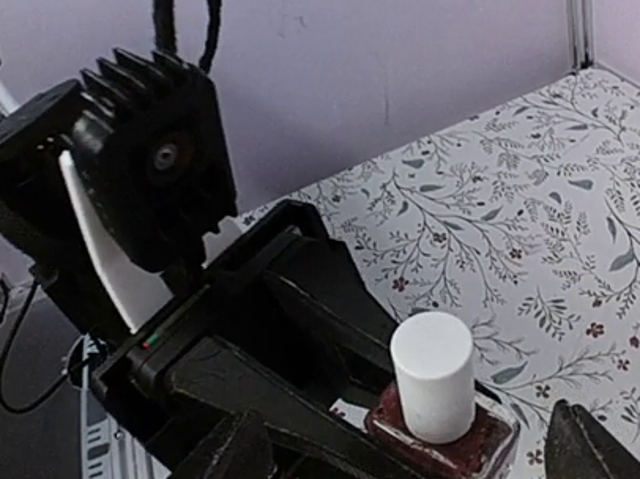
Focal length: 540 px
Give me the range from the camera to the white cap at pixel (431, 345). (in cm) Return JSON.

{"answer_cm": 9.5}

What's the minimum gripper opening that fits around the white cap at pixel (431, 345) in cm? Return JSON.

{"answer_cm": 1.5}

